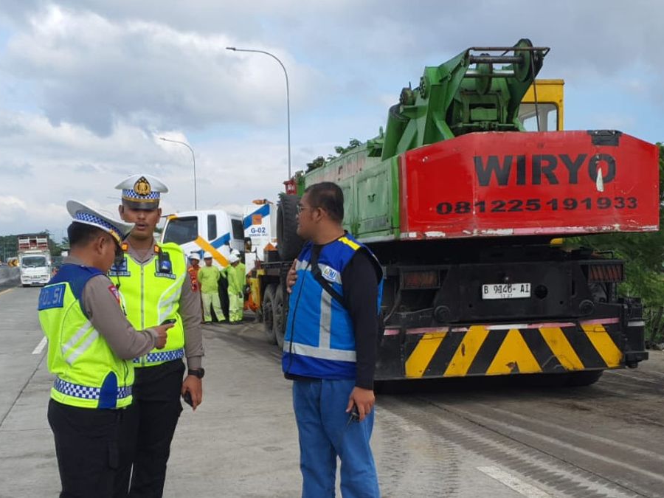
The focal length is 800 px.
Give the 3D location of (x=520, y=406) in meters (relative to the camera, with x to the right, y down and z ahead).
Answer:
(1.81, 1.51, 7.81)

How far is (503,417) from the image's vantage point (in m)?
7.23

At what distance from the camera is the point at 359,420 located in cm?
364

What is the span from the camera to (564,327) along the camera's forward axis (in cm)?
793

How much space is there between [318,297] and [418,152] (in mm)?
3673

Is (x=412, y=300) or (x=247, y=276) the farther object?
(x=247, y=276)

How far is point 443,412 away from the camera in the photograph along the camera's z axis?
756 centimetres

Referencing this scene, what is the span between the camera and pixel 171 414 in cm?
399

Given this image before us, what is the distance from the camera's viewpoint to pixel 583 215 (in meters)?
7.32

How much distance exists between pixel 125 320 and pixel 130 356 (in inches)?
5.7

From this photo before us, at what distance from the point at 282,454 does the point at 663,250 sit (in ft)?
49.0

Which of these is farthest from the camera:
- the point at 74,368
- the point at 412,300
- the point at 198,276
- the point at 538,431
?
the point at 198,276

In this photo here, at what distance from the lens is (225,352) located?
1278cm

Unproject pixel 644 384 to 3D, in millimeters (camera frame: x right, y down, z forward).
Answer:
(3382, 1471, 8837)

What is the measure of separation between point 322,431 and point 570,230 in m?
4.25

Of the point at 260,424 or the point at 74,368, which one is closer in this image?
the point at 74,368

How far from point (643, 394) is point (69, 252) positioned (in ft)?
21.8

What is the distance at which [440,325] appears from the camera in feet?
25.4

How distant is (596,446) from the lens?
6.06m

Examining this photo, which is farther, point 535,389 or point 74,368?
point 535,389

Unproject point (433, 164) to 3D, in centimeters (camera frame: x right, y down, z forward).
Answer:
(89, -74, 713)

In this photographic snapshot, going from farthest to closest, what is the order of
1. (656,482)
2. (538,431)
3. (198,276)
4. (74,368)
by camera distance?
(198,276) > (538,431) > (656,482) > (74,368)

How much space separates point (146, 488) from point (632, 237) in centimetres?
1636
